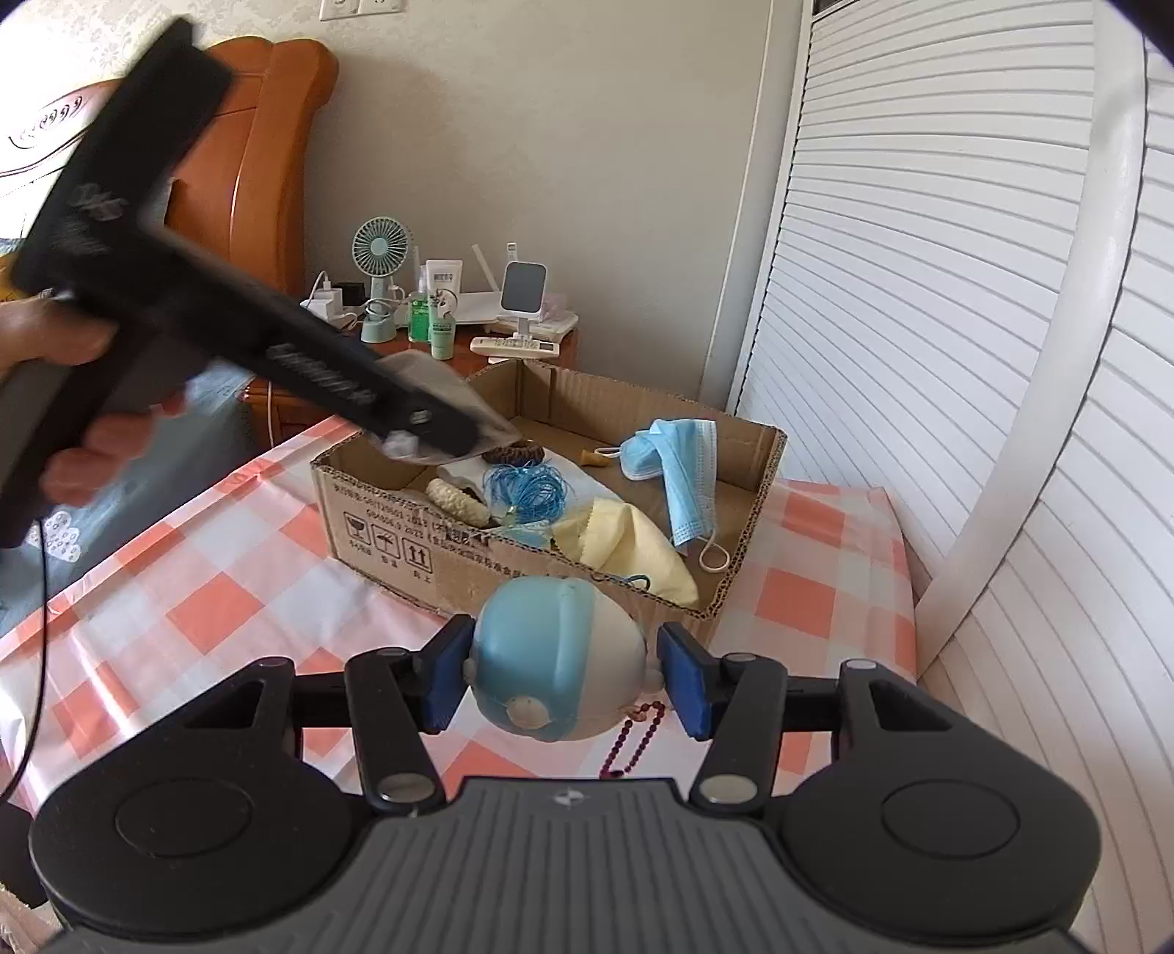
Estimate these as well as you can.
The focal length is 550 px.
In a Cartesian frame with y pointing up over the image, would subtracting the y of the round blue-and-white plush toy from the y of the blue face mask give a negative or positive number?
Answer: positive
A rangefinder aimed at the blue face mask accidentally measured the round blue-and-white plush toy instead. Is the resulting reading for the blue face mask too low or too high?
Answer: too low
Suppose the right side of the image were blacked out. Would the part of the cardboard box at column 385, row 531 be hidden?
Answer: no
